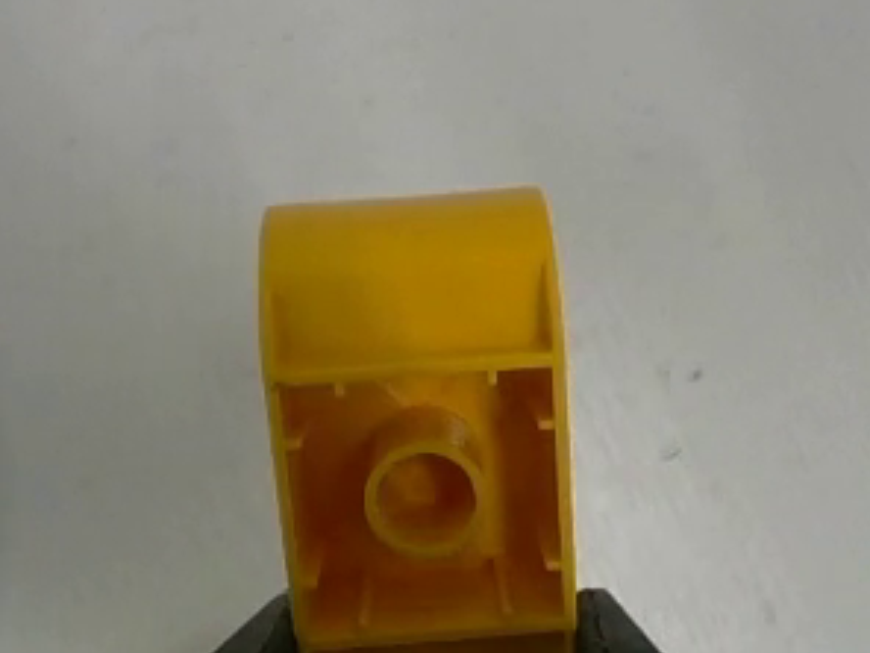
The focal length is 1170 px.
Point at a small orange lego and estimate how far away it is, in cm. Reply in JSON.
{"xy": [412, 345], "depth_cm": 12.1}
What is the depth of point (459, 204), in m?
0.127
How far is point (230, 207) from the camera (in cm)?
24.9
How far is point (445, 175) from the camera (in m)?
0.255
